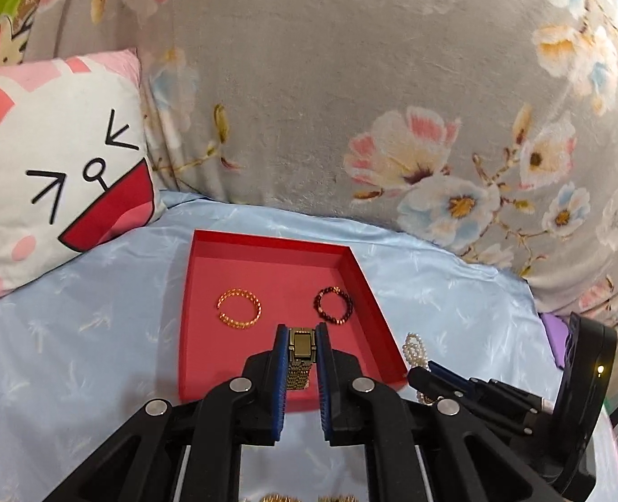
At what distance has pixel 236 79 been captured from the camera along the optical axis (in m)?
0.360

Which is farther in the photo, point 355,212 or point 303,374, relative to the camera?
point 355,212

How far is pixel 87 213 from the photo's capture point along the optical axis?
11.29 inches

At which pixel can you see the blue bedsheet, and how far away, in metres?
(75, 350), 0.208 metres

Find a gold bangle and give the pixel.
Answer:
(238, 308)

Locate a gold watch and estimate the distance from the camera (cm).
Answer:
(301,358), 11.5 cm

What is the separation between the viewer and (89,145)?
26.9 centimetres

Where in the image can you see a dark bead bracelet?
(334,305)

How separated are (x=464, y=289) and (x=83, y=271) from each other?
0.671 metres

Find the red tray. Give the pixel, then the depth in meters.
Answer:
[373, 322], 0.357 meters

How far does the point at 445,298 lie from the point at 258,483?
431 mm

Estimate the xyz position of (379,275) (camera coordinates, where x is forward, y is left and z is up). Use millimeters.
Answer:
(469, -122, -42)

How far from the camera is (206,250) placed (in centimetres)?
38.6

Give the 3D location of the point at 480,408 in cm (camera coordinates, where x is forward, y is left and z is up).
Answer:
(13.6, -11.6, -10.4)

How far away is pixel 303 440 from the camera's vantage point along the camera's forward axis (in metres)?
0.229

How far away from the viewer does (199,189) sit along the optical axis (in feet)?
1.642

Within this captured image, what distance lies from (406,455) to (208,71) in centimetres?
48.1

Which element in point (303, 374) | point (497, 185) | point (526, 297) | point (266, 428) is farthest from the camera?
point (526, 297)

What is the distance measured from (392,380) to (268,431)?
0.914 feet

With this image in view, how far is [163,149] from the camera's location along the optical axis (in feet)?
1.481

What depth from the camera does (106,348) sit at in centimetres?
23.0

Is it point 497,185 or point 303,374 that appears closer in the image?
point 303,374
